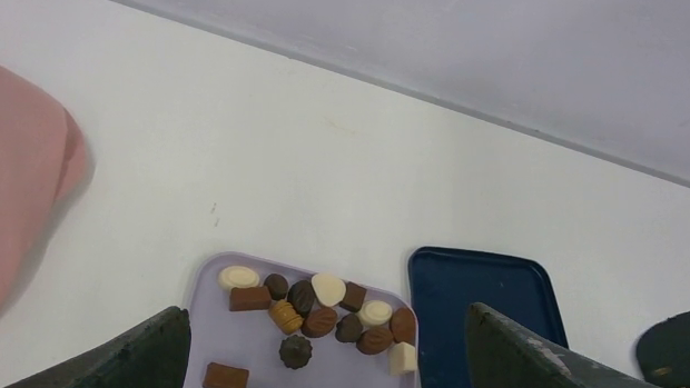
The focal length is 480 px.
Along the gripper's pointing axis, does a displacement of 30 cm leave the fingertips short of the plane level with the dark square chocolate near <353, 300>? Write 1 for yes and 0 for no.
0
What's the sideways direction that gets the gripper clear of the dark square chocolate near <353, 300>?
Left.
